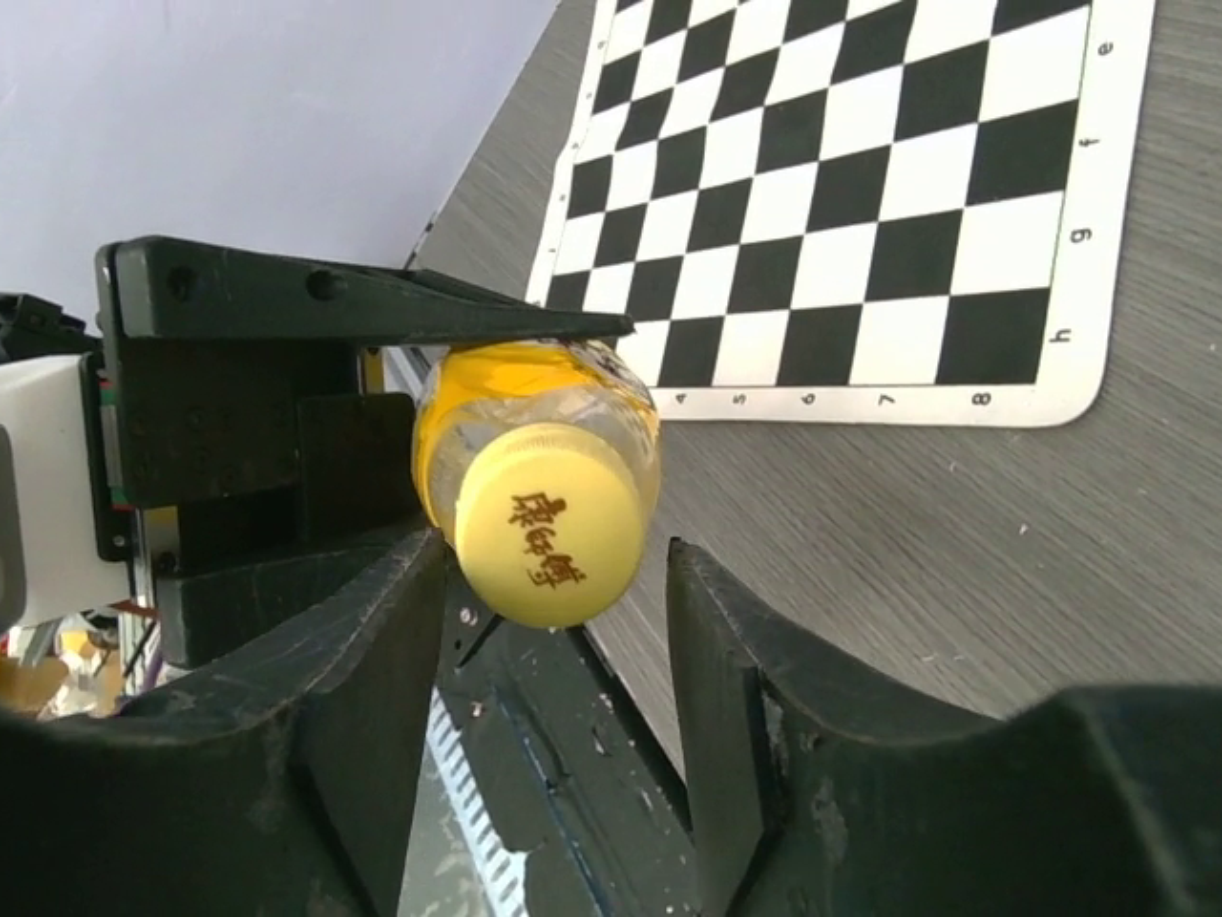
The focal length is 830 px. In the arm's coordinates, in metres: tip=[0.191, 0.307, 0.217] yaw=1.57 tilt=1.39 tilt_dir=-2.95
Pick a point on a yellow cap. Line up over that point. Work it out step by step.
Yellow cap: pixel (548, 533)
Where the gripper would land: (999, 682)
Error right in the picture ≈ 0.017 m (as if seen from straight overhead; perspective puts the point's pixel left of the landing spot)
Error up in the picture ≈ -0.004 m
Picture right, in the arm's axes = (cos(yaw), sin(yaw)) = (cos(1.57), sin(1.57)) = (0.001, 1.000)
Picture up, in the arm's axes = (-sin(yaw), cos(yaw)) = (-1.000, 0.001)
Move = error right · picture right + error up · picture up = 0.017 · (0.001, 1.000) + (-0.004) · (-1.000, 0.001) = (0.004, 0.017) m
Target = tip + move = (0.191, 0.307) + (0.004, 0.017) = (0.195, 0.324) m
Length of the move = √(0.004² + 0.017²) = 0.017 m
Lined up already (within 0.02 m)? 0.017 < 0.02, so yes
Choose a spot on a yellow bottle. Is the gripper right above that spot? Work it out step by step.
Yellow bottle: pixel (577, 469)
Where the gripper would land: (999, 682)
Error right in the picture ≈ 0.024 m (as if seen from straight overhead; perspective puts the point's pixel left of the landing spot)
Error up in the picture ≈ 0.004 m
Picture right, in the arm's axes = (cos(yaw), sin(yaw)) = (cos(1.57), sin(1.57)) = (0.001, 1.000)
Picture up, in the arm's axes = (-sin(yaw), cos(yaw)) = (-1.000, 0.001)
Move = error right · picture right + error up · picture up = 0.024 · (0.001, 1.000) + 0.004 · (-1.000, 0.001) = (-0.004, 0.024) m
Target = tip + move = (0.191, 0.307) + (-0.004, 0.024) = (0.187, 0.331) m
Length of the move = √((-0.004)² + 0.024²) = 0.024 m
Lined up (within 0.02 m)? 0.024 ≥ 0.02, so no
